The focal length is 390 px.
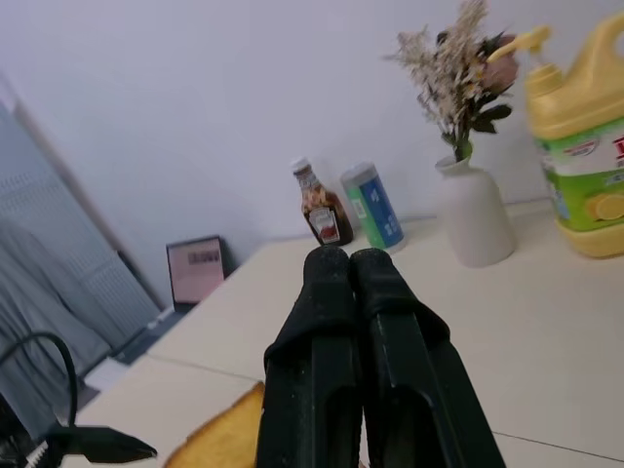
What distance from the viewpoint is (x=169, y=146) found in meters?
1.030

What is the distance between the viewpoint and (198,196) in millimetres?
1079

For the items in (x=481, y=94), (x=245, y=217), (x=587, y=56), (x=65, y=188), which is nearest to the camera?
(x=587, y=56)

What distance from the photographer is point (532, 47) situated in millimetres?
371

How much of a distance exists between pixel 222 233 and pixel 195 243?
13.4cm

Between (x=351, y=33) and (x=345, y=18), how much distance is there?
0.080 ft

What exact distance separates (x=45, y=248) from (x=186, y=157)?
76.5cm

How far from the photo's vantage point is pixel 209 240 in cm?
114.3

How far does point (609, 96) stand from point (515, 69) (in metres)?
0.101

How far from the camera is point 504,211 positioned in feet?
1.588

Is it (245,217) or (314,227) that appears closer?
(314,227)

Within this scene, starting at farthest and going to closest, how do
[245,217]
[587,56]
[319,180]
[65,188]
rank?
[65,188] → [245,217] → [319,180] → [587,56]

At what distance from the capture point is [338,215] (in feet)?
2.444

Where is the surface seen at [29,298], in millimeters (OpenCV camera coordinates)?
(-931, 216, 1277)

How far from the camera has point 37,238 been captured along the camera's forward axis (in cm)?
136.0

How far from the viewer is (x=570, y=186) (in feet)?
1.273

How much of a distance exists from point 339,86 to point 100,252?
127.6 centimetres

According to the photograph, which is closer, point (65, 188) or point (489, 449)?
point (489, 449)

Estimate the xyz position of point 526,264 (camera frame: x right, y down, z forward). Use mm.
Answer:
(268, 37, 468)

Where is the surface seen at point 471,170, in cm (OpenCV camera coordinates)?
(20.5, -8.0, 47.6)

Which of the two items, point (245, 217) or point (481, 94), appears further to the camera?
point (245, 217)

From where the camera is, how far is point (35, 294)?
129.5 cm

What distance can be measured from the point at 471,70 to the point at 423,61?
5.1 centimetres
